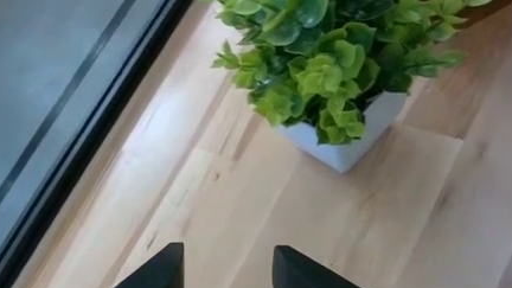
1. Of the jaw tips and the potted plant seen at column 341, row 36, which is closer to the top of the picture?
the potted plant seen at column 341, row 36
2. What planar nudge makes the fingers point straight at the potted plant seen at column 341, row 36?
4.9 cm right, 6.4 cm up
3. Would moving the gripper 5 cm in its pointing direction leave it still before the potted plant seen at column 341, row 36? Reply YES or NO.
YES
